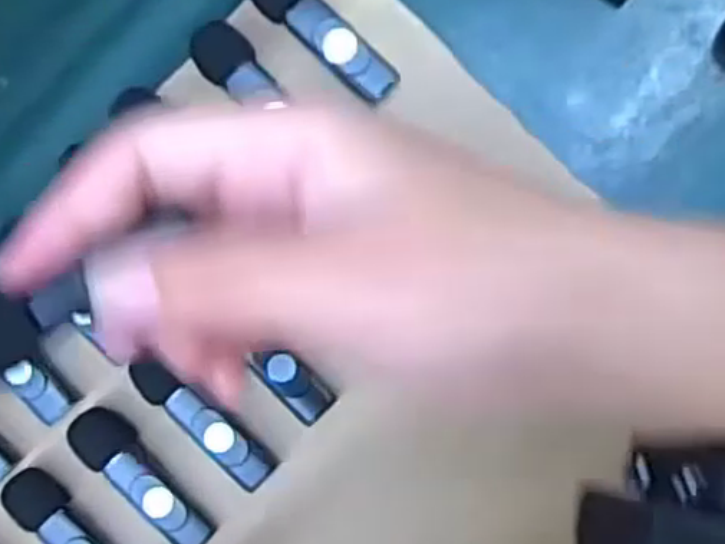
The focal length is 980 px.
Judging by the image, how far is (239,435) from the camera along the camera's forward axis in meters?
0.348

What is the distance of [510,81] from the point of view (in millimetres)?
368

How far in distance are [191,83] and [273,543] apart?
0.562ft

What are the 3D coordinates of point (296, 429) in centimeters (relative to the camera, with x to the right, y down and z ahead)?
(-2.4, 5.8, 35.4)

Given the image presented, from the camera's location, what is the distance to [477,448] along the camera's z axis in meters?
0.355

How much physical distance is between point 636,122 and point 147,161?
207mm

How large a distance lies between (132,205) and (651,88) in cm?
21.7

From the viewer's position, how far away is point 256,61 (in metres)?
0.356

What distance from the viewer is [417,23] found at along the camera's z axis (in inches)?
14.45

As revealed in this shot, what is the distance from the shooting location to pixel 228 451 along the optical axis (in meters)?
0.346

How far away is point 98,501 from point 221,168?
178 mm

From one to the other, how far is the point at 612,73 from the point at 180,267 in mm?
220

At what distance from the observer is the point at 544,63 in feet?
1.205

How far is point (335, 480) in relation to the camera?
0.358m

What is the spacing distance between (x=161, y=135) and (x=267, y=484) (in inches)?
6.87

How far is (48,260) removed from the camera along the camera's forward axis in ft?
0.699

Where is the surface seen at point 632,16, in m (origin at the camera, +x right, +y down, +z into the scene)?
(0.096, -0.091, 0.367)

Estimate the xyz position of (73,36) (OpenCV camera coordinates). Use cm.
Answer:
(-10.9, -8.8, 37.3)
